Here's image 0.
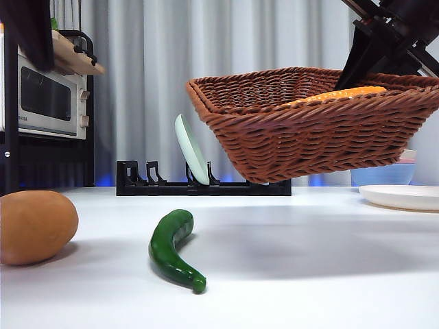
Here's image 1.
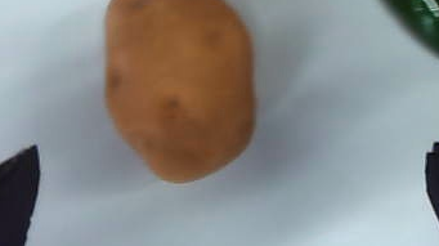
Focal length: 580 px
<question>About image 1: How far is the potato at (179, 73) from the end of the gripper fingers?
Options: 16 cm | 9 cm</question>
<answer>9 cm</answer>
